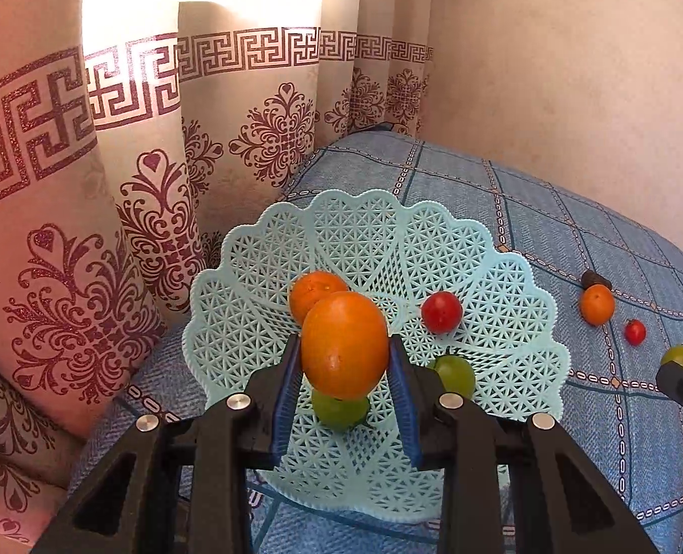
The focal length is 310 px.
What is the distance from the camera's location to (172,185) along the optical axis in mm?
167

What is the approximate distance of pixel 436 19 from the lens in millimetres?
732

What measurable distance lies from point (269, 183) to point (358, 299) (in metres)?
0.298

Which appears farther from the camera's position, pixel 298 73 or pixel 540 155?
pixel 540 155

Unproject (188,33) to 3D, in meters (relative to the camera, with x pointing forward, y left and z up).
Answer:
(0.202, 0.149, 0.234)

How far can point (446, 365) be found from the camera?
156mm

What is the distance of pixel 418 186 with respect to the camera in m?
0.350

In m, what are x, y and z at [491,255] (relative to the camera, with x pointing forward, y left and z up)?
(0.207, -0.110, 0.015)

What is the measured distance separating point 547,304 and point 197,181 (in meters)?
0.362

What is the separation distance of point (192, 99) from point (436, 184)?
0.300m

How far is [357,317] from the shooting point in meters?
0.110

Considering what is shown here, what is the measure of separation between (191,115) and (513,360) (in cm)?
36.0

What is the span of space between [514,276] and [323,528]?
195 mm

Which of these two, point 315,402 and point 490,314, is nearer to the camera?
point 315,402

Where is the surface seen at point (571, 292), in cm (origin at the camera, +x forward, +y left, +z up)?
(25.2, -23.5, -1.8)

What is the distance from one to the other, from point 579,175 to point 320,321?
122.9 centimetres

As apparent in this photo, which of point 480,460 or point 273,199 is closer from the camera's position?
point 480,460

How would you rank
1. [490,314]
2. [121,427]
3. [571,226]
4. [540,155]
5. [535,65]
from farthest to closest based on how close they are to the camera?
[540,155], [535,65], [571,226], [490,314], [121,427]

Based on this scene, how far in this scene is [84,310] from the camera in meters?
0.119

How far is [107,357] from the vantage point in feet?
0.458

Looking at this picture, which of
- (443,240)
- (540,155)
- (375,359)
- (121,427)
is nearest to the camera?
(375,359)

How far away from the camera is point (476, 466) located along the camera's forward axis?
0.054m

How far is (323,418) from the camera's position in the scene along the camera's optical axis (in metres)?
0.146
